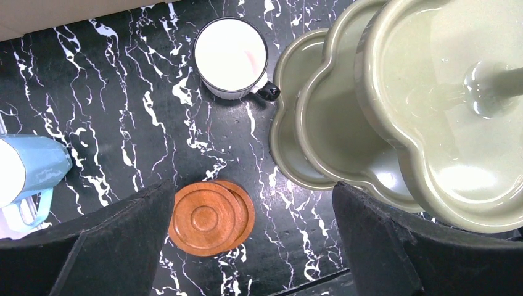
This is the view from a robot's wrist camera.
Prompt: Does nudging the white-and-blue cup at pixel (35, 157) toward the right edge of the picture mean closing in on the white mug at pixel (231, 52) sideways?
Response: Yes

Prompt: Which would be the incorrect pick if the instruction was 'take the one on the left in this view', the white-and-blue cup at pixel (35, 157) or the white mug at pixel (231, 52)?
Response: The white mug

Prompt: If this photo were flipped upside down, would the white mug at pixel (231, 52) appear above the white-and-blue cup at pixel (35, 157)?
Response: No

